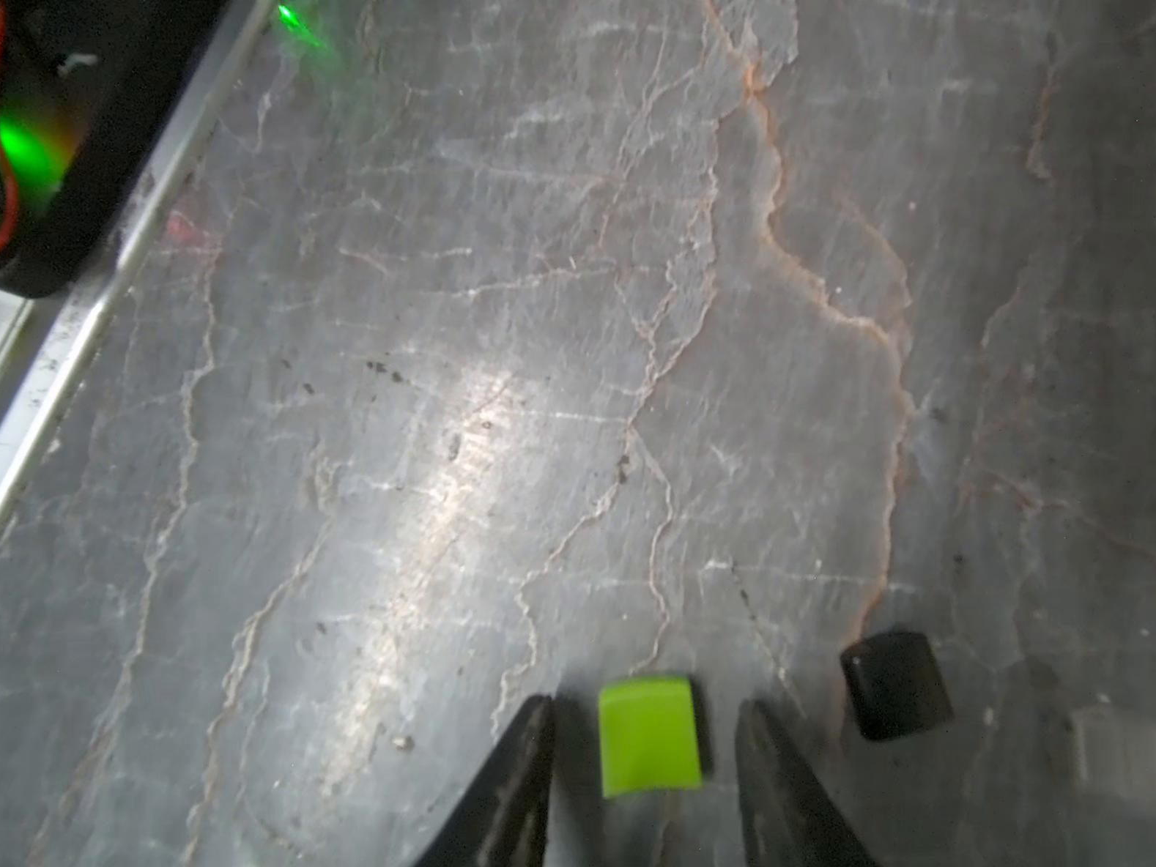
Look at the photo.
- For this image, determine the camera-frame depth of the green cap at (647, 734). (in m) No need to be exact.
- 0.09 meters
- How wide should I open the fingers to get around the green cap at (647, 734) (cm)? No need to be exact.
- 2 centimeters
